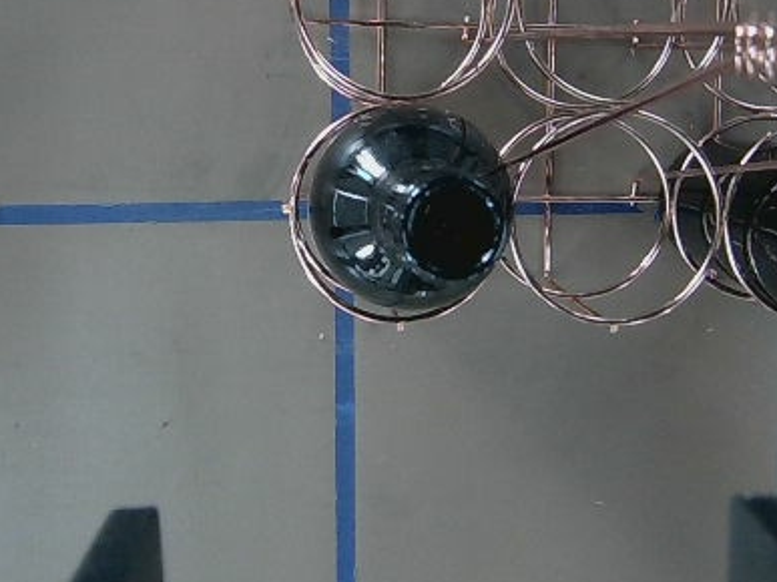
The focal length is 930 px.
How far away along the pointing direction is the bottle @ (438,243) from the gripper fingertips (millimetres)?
Around 65mm forward.
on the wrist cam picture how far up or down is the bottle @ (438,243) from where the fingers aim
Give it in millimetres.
Shift 37mm up to line up.
